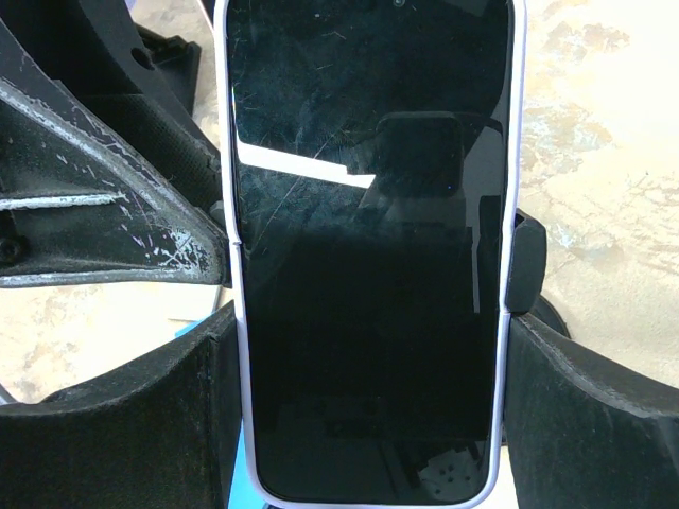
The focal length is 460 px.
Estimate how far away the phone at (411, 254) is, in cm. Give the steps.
Real size ≈ 7.2 cm
Endpoints: (230, 254), (509, 254)
Apparent size = 509 - 230 = 279 px
Depth = focal length * real size / apparent size = 460 * 7.2 / 279 = 11.9 cm
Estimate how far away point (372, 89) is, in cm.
11.1
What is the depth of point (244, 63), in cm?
11.0
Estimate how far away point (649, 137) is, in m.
0.318
